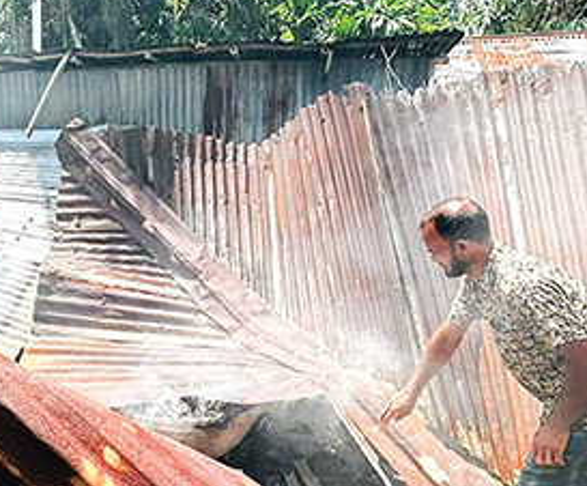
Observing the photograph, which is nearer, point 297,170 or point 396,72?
point 297,170

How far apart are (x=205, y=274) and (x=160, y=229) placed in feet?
1.79

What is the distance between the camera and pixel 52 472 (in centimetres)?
86

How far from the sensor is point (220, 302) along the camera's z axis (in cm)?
448

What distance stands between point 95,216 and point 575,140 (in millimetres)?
3303

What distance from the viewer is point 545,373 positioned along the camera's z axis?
2640mm

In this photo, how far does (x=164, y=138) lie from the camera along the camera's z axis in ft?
18.5

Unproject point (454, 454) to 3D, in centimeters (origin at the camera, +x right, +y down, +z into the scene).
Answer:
(87, 115, 359)

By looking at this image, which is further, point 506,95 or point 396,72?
point 396,72

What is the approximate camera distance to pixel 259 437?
337 cm

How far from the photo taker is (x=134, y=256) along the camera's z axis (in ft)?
15.9

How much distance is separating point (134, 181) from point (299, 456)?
276 cm

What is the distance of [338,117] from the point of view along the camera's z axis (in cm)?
523

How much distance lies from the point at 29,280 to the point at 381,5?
11.8 metres

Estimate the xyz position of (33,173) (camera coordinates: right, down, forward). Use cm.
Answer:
(-269, -68, 736)

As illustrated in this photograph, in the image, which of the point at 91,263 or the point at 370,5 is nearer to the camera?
the point at 91,263

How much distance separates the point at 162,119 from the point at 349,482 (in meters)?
8.52

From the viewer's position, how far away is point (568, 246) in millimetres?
4160

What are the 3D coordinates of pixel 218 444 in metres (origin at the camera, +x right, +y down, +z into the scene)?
(-0.34, 0.90, 2.99)

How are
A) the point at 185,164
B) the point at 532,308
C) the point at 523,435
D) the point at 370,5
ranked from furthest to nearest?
1. the point at 370,5
2. the point at 185,164
3. the point at 523,435
4. the point at 532,308

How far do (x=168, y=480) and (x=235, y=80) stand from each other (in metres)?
10.2

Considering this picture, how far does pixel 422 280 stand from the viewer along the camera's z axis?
4300 mm

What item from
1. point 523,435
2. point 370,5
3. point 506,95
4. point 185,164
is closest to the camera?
point 523,435
